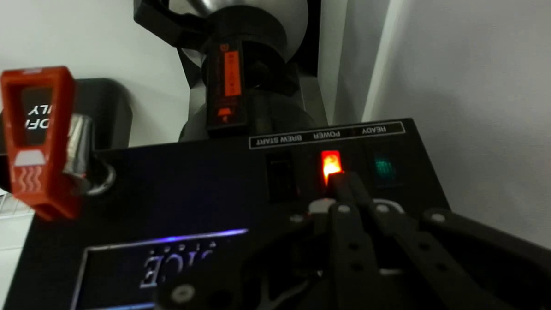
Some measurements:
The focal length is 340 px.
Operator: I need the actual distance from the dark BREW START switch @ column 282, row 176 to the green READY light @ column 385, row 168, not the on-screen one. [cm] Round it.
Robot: approx 6 cm
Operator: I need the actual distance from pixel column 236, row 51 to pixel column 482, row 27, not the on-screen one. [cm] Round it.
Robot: approx 17 cm
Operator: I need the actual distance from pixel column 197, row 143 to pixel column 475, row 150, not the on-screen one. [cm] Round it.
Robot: approx 21 cm
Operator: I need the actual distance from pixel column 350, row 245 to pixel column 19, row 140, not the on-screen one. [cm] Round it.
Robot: approx 14 cm
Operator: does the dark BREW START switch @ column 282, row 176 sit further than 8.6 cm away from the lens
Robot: Yep
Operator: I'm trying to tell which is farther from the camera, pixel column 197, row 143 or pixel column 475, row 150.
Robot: Farther: pixel column 475, row 150
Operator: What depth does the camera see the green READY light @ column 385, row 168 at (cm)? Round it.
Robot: I'd estimate 19 cm.
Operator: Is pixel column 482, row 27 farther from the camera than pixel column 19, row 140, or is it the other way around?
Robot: Pixel column 482, row 27 is deeper.
